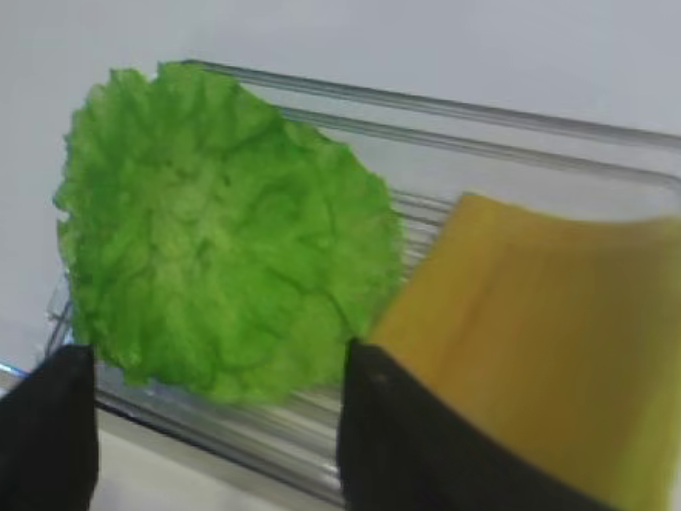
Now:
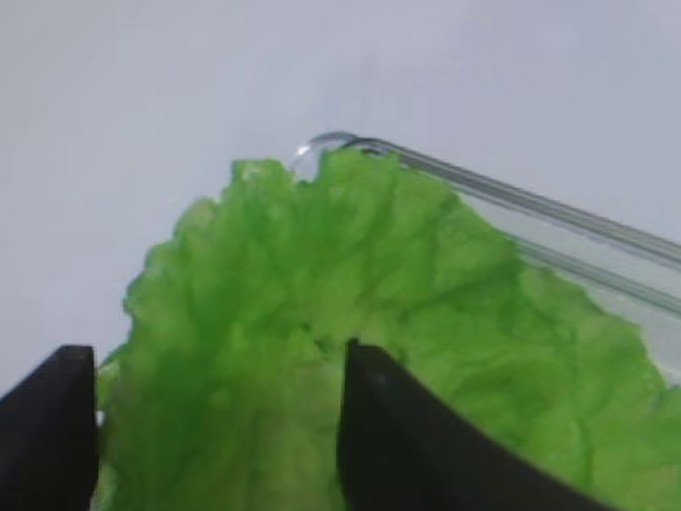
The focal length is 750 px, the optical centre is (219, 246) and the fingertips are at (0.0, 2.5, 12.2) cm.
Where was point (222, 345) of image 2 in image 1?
[120, 167]
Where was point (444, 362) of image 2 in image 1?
[251, 178]
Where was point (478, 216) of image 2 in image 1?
[254, 95]
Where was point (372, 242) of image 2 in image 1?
[197, 114]
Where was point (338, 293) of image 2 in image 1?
[183, 143]
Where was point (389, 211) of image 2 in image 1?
[203, 96]
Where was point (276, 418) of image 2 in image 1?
[159, 214]
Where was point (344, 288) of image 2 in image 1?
[186, 140]
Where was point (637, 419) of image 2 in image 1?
[355, 194]
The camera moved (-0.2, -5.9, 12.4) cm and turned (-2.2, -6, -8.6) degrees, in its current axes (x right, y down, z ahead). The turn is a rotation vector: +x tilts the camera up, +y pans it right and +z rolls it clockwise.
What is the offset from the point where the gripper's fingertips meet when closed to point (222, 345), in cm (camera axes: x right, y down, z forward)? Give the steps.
In image 1: (120, 167)
Lens distortion: small
Corrected for the turn = (120, 167) rotated by (2.2, 6, 8.6) degrees = (214, 130)
Disparity in y = 130 − 345 = -215 px
Pixels from centre = 130 − 246 = -116 px
Depth = (focal length × move down − pixels from centre × move ahead) / disparity = (750 × (-5.9) − (-116) × 12.4) / (-215) = (-4425 − (-1438.4)) / (-215) = -2986.6 / (-215) = 13.9 cm
Right of the camera = (x − centre x) × depth / focal length = (222 − 219) × 13.9 / 750 = 0.1 cm
Down from the camera = (y − centre y) × depth / focal length = (345 − 246) × 13.9 / 750 = 1.8 cm
Offset = (right, down, depth) − fingertips = (0.1, 1.8, 13.9) − (0.0, 2.5, 12.2) = (0.1, -0.7, 1.7) cm
Between the fingers? no
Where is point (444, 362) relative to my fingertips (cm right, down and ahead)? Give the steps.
In image 1: (251, 178)
Lens distortion: small
Corrected for the turn = (251, 178) rotated by (2.2, 6, 8.6) degrees = (343, 160)
Disparity in y = 160 − 362 = -202 px
Pixels from centre = 160 − 246 = -86 px
Depth = (focal length × move down − pixels from centre × move ahead) / disparity = (750 × (-5.9) − (-86) × 12.4) / (-202) = (-4425 − (-1066.4)) / (-202) = -3358.6 / (-202) = 16.6 cm
Right of the camera = (x − centre x) × depth / focal length = (444 − 219) × 16.6 / 750 = 5.0 cm
Down from the camera = (y − centre y) × depth / focal length = (362 − 246) × 16.6 / 750 = 2.6 cm
Offset = (right, down, depth) − fingertips = (5.0, 2.6, 16.6) − (0.0, 2.5, 12.2) = (5.0, 0.1, 4.4) cm
Between the fingers? no
